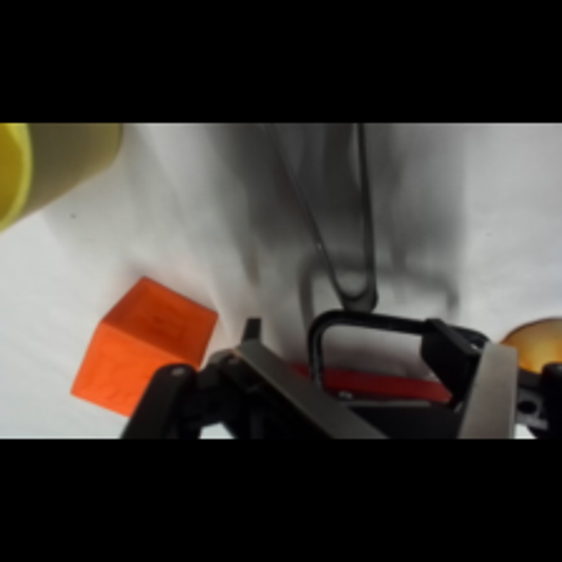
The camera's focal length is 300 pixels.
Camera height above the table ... 17.9 cm.
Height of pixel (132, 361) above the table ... 5.1 cm.
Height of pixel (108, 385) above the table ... 5.0 cm.
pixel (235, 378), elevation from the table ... 10.2 cm.
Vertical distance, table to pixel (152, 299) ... 1.7 cm.
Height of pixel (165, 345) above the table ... 4.7 cm.
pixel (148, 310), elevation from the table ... 2.7 cm.
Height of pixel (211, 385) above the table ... 10.2 cm.
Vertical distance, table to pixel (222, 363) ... 9.4 cm.
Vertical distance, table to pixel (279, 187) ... 0.0 cm.
